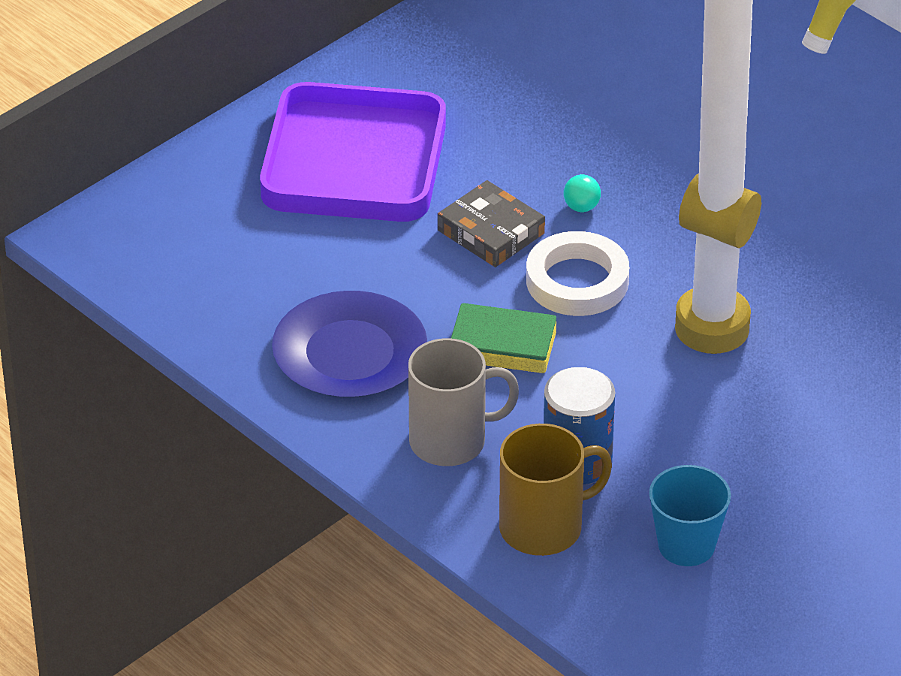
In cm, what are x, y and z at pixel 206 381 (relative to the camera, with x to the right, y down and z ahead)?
(-26.6, 4.8, 386.3)

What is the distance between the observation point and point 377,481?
3751mm

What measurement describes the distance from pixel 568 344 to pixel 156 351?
0.453 meters

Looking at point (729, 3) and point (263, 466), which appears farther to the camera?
point (263, 466)

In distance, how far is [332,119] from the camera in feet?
13.731

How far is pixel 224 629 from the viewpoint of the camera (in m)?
4.706

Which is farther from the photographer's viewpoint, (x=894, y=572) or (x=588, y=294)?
(x=588, y=294)

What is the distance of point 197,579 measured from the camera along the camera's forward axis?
4674 millimetres

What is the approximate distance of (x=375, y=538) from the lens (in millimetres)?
4826

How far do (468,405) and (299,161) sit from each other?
53.5cm

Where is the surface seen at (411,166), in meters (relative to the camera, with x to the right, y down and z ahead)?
(-0.045, -0.200, 4.123)

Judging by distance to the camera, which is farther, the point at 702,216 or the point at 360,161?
the point at 360,161

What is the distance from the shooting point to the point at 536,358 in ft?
12.653

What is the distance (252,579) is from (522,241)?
939 millimetres

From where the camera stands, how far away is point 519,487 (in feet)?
11.858

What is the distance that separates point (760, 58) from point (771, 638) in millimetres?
939

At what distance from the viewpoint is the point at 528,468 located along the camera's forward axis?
370.0cm
